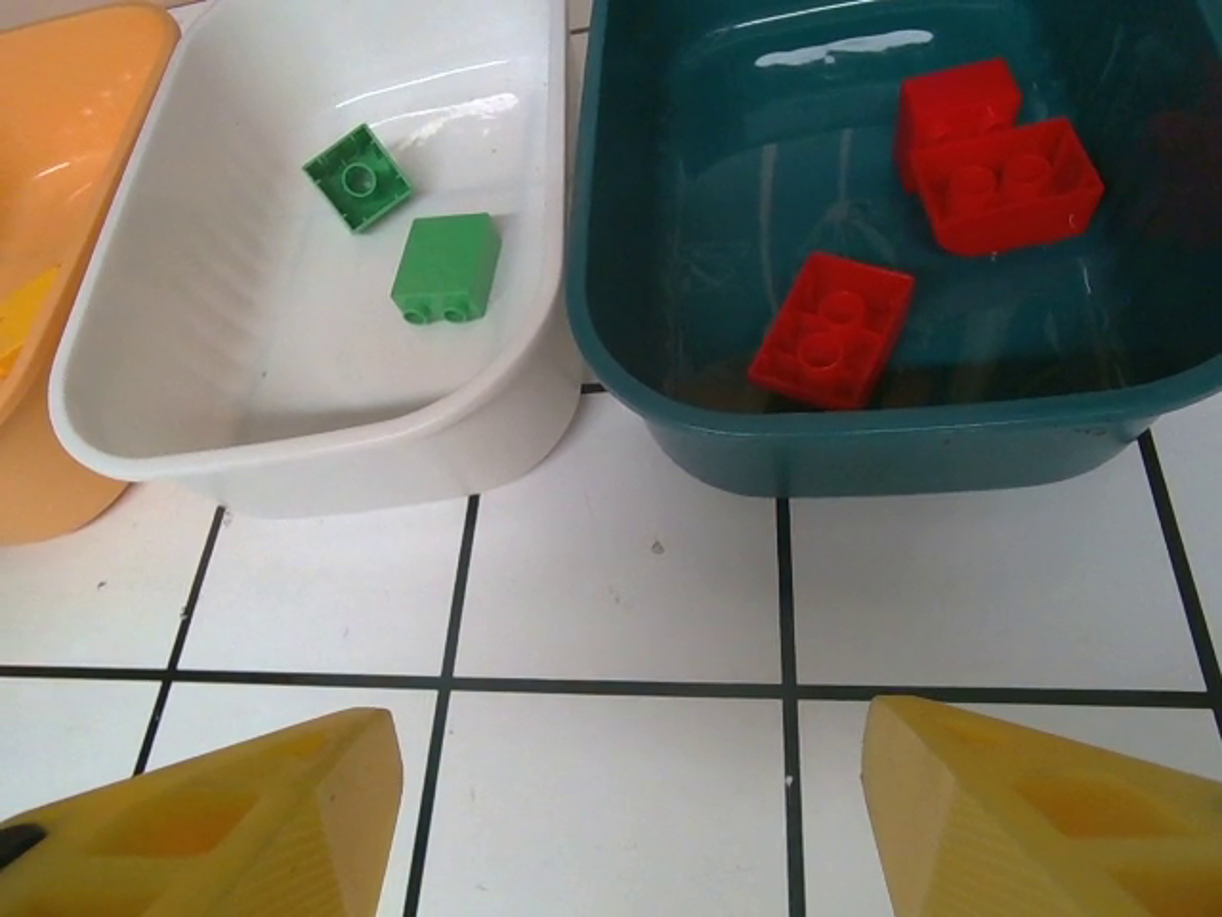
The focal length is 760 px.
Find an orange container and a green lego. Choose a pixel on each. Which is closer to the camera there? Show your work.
Orange container: at (73, 106), depth ≈ 36.4 cm
Green lego: at (447, 268), depth ≈ 27.5 cm
Comparison: 27.5 < 36.4
Closer: green lego
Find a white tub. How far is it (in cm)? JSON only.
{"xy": [239, 362], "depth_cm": 29.2}
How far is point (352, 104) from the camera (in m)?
0.351
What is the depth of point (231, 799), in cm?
7.0
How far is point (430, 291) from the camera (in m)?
0.272
